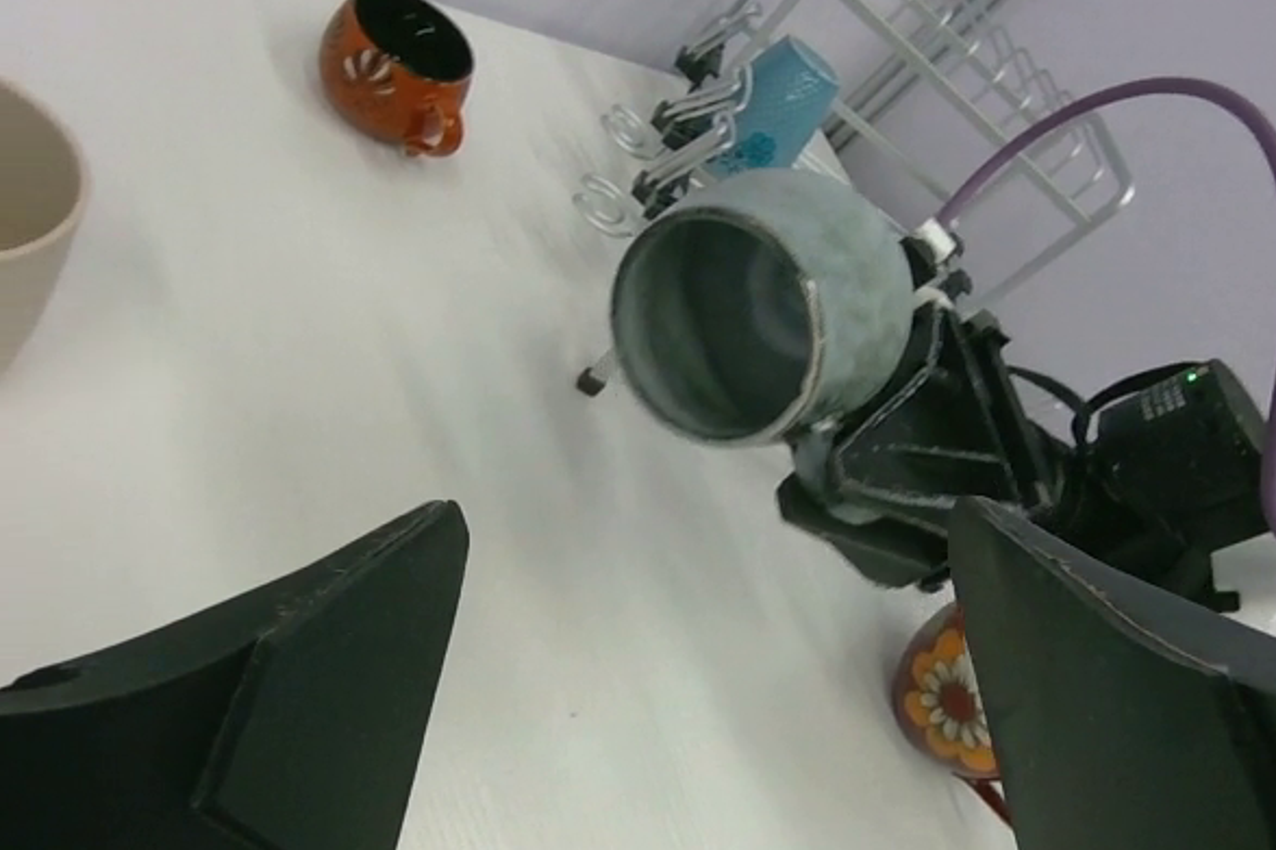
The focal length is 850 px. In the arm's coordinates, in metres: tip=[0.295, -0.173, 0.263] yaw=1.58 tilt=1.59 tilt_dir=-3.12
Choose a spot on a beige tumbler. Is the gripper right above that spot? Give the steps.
Beige tumbler: at (38, 161)
Going straight down, the gripper lands at: (290, 835)
Error right in the picture ≈ -0.160 m
Error up in the picture ≈ 0.154 m
Picture right, in the arm's axes = (cos(yaw), sin(yaw)) = (cos(1.58), sin(1.58)) = (-0.009, 1.000)
Picture up, in the arm's axes = (-sin(yaw), cos(yaw)) = (-1.000, -0.009)
Move = error right × picture right + error up × picture up = -0.160 × (-0.009, 1.000) + 0.154 × (-1.000, -0.009) = (-0.153, -0.161) m
Goal = tip + move = (0.295, -0.173) + (-0.153, -0.161) = (0.142, -0.334) m
Distance to move = √((-0.153)² + (-0.161)²) = 0.222 m
Lined up (within 0.02 m)? 0.222 ≥ 0.02, so no
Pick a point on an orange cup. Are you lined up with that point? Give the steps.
Orange cup: at (405, 90)
Going straight down, the gripper lands at: (290, 835)
Error right in the picture ≈ -0.071 m (measured parallel to the ground, though from here the point appears right of the landing spot)
Error up in the picture ≈ 0.350 m
Picture right, in the arm's axes = (cos(yaw), sin(yaw)) = (cos(1.58), sin(1.58)) = (-0.009, 1.000)
Picture up, in the arm's axes = (-sin(yaw), cos(yaw)) = (-1.000, -0.009)
Move = error right × picture right + error up × picture up = -0.071 × (-0.009, 1.000) + 0.350 × (-1.000, -0.009) = (-0.349, -0.074) m
Goal = tip + move = (0.295, -0.173) + (-0.349, -0.074) = (-0.054, -0.247) m
Distance to move = √((-0.349)² + (-0.074)²) = 0.357 m
Lined up (within 0.02 m)? 0.357 ≥ 0.02, so no
